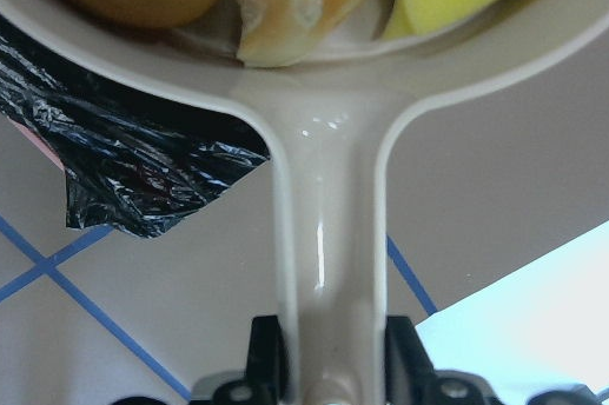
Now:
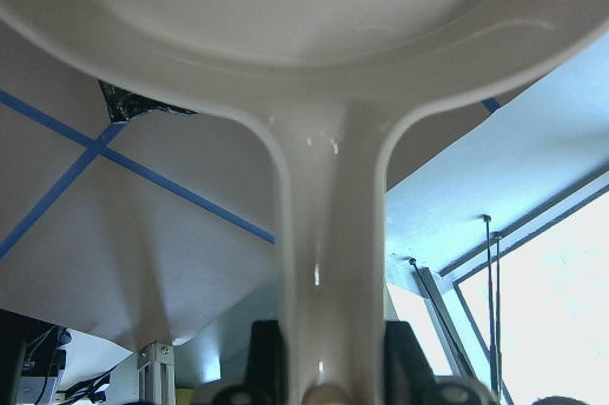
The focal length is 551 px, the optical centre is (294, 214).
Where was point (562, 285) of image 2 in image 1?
out of view
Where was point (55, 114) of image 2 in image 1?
[17, 225]
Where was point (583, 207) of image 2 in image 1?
out of view
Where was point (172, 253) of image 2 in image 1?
[88, 398]
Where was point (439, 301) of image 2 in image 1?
out of view
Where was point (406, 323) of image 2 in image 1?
moved
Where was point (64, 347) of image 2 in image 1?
out of view
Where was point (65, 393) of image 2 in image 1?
out of view
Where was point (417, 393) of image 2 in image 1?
on the gripper
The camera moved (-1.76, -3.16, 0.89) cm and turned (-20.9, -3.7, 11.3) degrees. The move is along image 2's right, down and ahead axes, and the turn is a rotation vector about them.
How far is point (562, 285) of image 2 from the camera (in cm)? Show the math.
Match in image 1: out of view, so can't triangulate
Depth ≈ 187.8 cm
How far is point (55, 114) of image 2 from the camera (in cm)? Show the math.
Match in image 1: (17, 225)
Lens distortion: small
With the camera's turn undone = (17, 225) rotated by (20.9, 3.7, -11.3) degrees = (37, 74)
Disparity in y = 74 - 114 = -40 px
Pixels from centre = 74 - 214 = -140 px
Depth = (focal length · move down - pixels from centre · move ahead) / disparity = (551 · (-3.16) - (-140) · 0.89) / (-40) = (-1741.16 - (-124.6)) / (-40) = -1616.56 / (-40) = 40.4 cm
